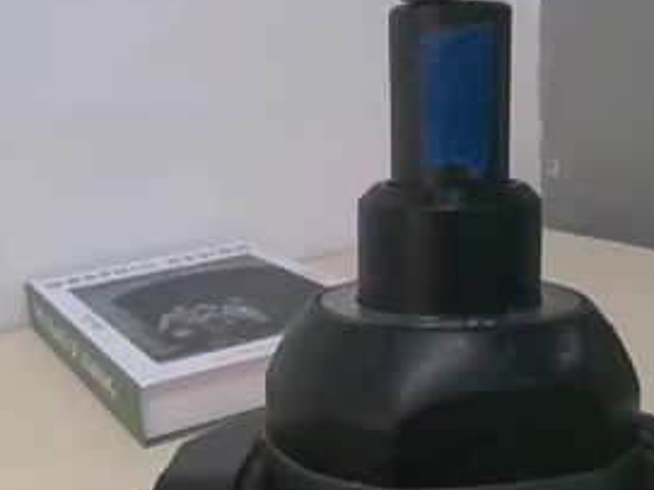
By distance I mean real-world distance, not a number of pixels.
### Pixel (261, 240) is how far from pixel (177, 172)?
Approx. 0.085m

### Where along the depth axis is pixel (421, 133), counting from the camera?
Approx. 0.082m

### depth check: pixel (261, 240) vs pixel (107, 467), which is farther
Pixel (261, 240)

### Identify whichever of pixel (575, 471) and pixel (150, 240) lies farther from the camera.
Pixel (150, 240)

### Is pixel (599, 189) located more distant from the camera compared to pixel (177, 172)? (yes/no)
Yes

